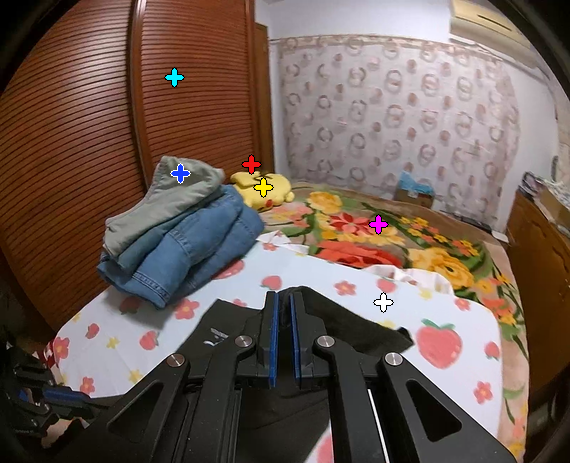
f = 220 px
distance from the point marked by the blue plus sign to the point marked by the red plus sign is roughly 0.888 meters
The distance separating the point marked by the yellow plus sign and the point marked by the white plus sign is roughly 0.866 meters.
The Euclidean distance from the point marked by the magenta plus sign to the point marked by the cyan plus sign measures 1.067 meters.
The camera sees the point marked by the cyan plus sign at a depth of 0.578 meters.
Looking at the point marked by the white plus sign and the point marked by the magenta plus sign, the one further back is the point marked by the magenta plus sign.
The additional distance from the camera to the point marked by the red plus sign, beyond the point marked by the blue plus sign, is 0.824 meters.
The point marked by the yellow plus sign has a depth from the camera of 1.042 meters.
